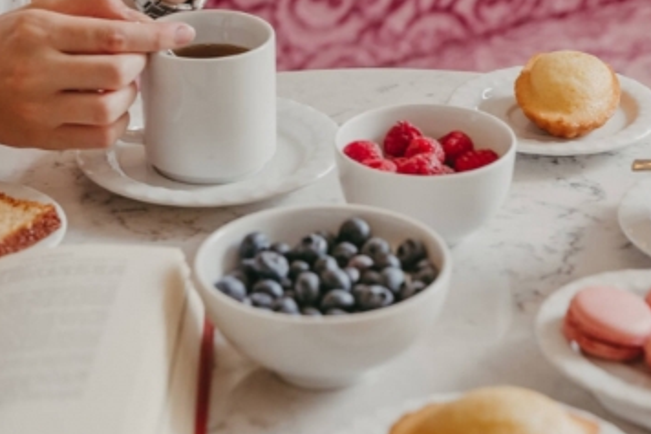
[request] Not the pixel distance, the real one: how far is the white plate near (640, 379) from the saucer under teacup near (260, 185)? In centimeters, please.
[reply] 33.3 centimeters.
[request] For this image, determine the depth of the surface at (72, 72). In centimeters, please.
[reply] 115.0 centimeters.
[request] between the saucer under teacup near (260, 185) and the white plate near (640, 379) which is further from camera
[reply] The saucer under teacup.
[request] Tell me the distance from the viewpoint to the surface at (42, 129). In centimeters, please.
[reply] 118.2 centimeters.
